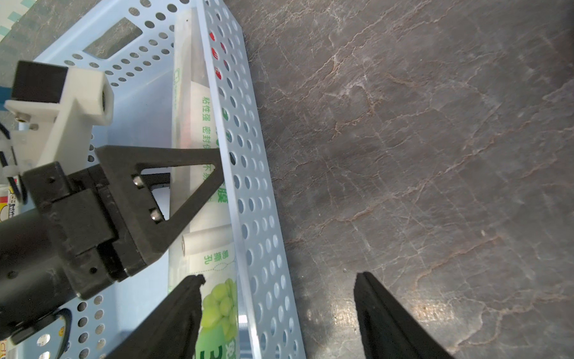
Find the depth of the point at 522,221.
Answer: Approximately 5.7 inches.
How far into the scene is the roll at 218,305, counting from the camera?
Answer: Approximately 5.7 inches.
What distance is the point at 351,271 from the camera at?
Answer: Approximately 7.0 inches.
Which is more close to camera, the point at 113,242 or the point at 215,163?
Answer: The point at 113,242.
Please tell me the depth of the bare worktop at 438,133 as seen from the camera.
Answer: Approximately 6.4 inches.
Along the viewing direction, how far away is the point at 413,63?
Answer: Approximately 6.6 inches.
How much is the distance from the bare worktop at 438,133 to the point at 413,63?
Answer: Approximately 2.1 inches.
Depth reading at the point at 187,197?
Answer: Approximately 5.8 inches.
